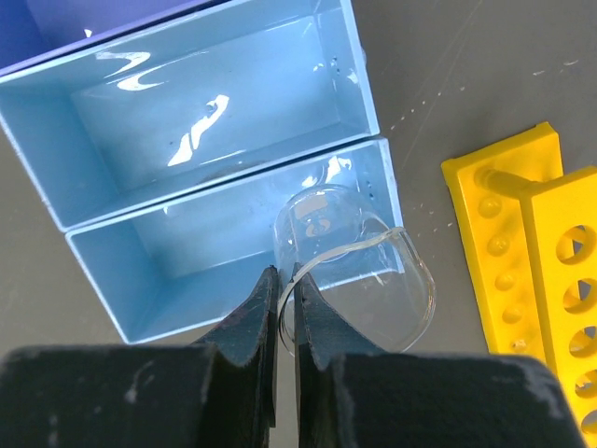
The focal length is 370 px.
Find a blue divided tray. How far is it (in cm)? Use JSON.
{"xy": [222, 92], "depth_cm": 23.4}
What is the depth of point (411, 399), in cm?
3.1
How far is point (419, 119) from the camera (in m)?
0.250
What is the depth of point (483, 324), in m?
0.302
